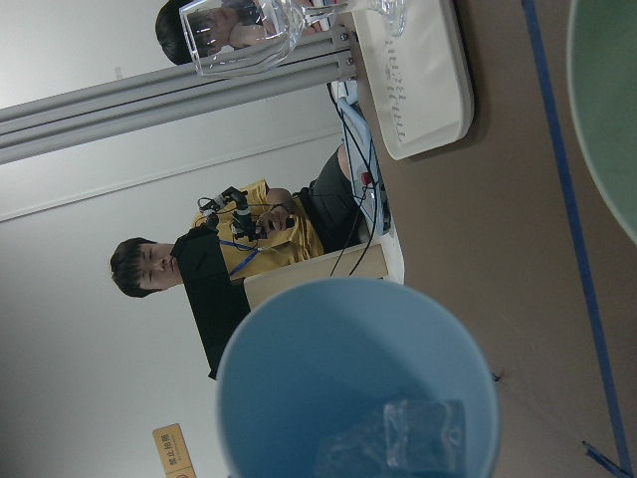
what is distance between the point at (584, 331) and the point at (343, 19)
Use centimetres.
49.0 cm.

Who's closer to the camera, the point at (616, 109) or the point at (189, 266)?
The point at (616, 109).

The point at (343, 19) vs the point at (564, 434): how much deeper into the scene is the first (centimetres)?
25.4 cm.

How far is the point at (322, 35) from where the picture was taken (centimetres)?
61.1 cm.

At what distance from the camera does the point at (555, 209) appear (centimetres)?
28.7 cm.

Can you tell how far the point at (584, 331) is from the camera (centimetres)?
29.3 cm.

